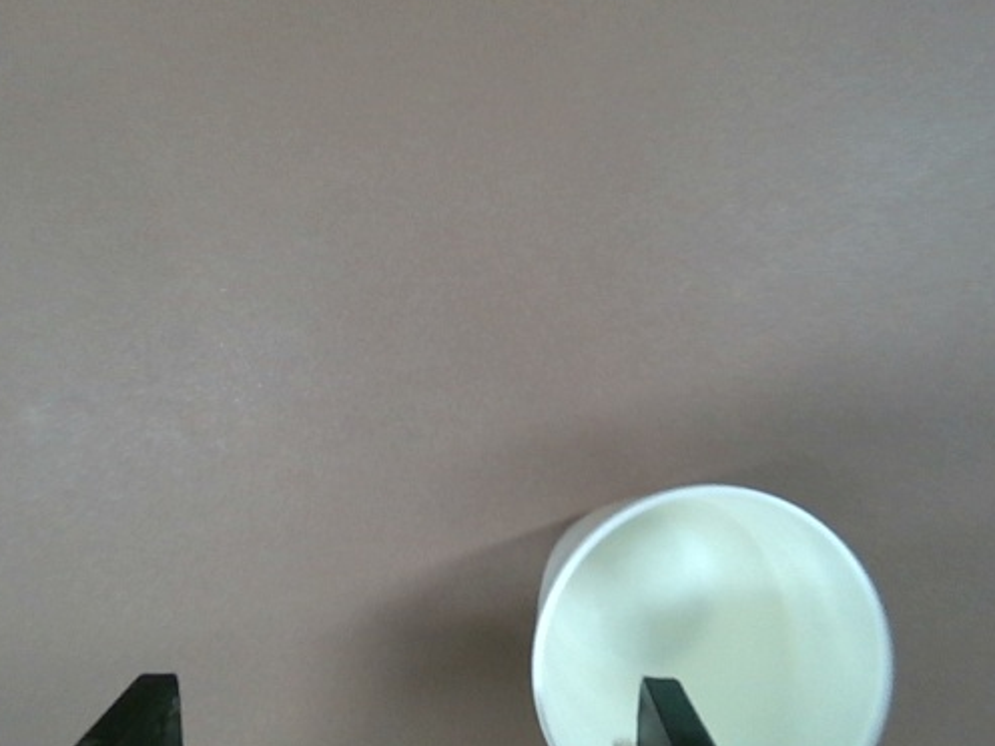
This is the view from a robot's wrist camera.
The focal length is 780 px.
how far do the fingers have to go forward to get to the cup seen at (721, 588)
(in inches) 3 inches.
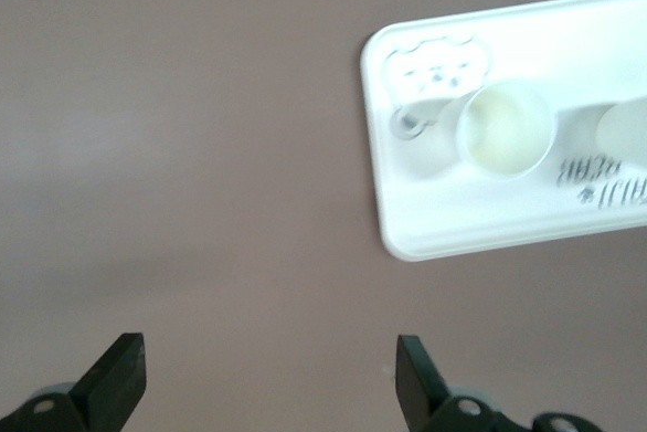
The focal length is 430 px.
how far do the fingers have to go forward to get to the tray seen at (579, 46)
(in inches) 10 inches.
